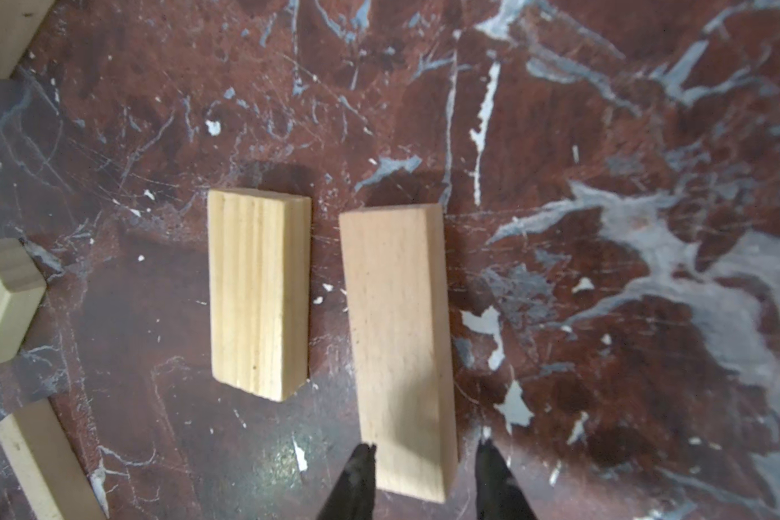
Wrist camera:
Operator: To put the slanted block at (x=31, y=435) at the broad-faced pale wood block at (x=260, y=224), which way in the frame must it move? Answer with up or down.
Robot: Up
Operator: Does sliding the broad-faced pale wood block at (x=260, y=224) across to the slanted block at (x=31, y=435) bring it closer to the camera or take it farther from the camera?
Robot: Farther
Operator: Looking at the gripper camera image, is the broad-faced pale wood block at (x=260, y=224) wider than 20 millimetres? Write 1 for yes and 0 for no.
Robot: 1
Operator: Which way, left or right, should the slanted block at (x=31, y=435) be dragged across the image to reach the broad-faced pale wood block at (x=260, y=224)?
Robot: Right
